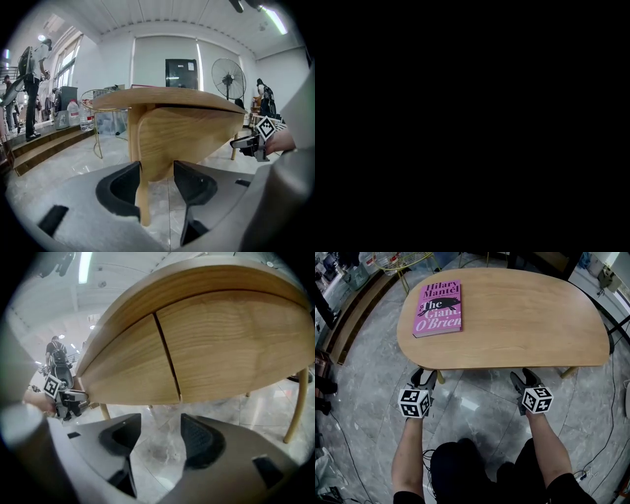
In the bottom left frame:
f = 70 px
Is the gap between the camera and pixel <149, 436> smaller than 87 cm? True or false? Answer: True.
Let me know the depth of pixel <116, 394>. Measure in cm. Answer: About 15.0 cm.
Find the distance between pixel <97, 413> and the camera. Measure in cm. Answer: About 83.0 cm.
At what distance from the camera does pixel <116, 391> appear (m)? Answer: About 0.147 m.
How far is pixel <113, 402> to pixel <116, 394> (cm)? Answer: About 4.2 cm.
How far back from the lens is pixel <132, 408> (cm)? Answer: About 74.6 cm.
